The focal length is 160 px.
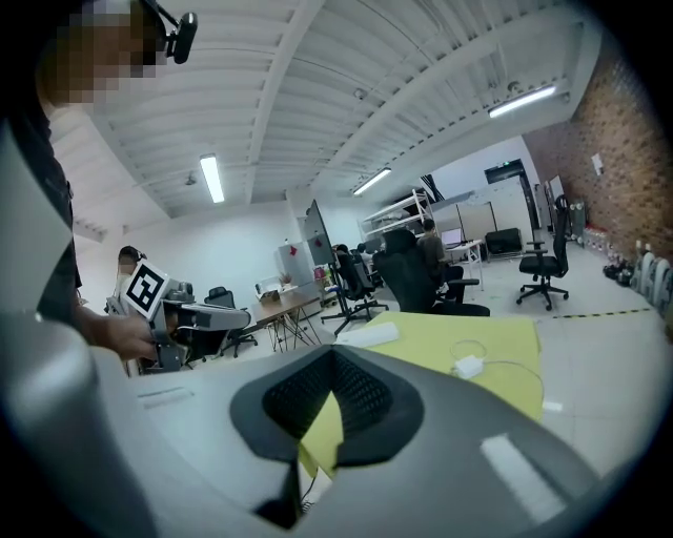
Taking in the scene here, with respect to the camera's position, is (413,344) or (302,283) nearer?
(413,344)

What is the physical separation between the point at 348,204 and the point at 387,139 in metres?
2.21

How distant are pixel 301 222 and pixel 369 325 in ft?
10.82

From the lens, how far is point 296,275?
296.8cm

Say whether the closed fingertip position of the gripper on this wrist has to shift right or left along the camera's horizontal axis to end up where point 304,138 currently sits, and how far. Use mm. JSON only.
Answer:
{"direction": "left", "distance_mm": 451}

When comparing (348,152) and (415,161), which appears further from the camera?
(415,161)

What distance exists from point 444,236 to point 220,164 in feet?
11.84

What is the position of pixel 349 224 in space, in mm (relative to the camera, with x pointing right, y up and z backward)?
(410, 1156, -4377)

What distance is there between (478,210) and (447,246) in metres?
2.48

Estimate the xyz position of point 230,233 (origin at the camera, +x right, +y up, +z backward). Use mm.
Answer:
(-2115, 643, -2868)

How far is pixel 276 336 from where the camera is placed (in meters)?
2.44

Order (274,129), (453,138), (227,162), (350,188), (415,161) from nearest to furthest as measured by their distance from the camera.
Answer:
(274,129) → (227,162) → (453,138) → (415,161) → (350,188)

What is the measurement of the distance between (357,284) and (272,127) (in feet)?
7.96

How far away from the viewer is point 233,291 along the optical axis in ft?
9.23

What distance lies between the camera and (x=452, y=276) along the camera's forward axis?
1770 mm

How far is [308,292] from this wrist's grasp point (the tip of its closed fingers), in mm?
3053

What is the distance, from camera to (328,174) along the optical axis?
313.3 centimetres

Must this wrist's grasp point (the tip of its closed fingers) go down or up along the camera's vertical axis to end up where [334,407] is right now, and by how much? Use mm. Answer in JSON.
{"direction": "down", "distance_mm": 282}

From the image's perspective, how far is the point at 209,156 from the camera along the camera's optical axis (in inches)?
49.43

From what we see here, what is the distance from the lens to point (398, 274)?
42.72 inches

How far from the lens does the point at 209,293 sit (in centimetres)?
225.5

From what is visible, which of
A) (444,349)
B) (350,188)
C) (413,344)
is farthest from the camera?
(350,188)

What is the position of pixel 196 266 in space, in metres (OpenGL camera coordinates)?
(-2.634, -0.019, -2.456)

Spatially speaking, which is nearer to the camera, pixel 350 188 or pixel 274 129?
pixel 274 129

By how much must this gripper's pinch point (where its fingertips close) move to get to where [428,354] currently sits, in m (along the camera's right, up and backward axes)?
(0.274, -0.203, -0.275)

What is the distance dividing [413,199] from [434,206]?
1568 mm

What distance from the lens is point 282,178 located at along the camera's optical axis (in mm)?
2938
